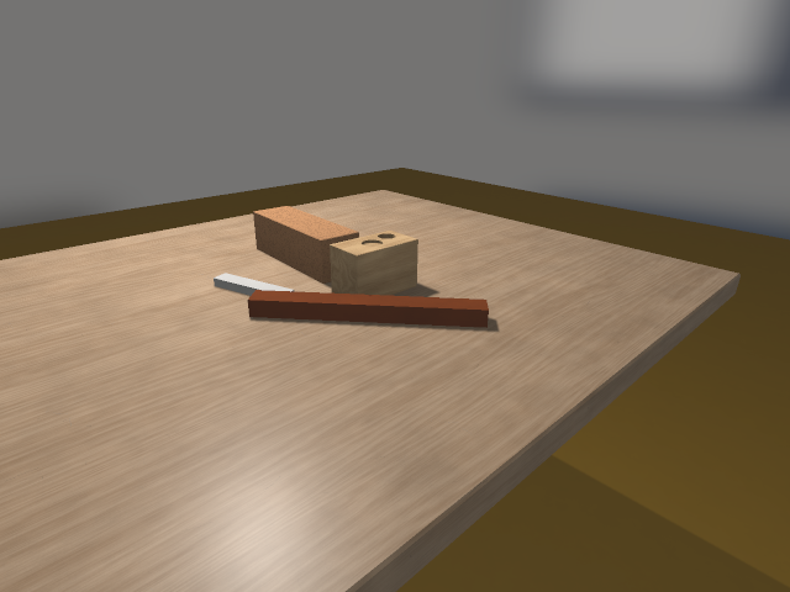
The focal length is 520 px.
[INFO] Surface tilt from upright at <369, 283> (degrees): 0
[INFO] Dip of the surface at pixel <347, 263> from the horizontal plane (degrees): 90
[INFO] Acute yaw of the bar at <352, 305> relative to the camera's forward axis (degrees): 86
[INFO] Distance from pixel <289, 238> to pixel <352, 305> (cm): 17.8
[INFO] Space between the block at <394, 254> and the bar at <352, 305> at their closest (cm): 1.1
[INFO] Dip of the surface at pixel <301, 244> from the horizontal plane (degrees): 90
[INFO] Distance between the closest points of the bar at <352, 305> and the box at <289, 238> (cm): 6.9
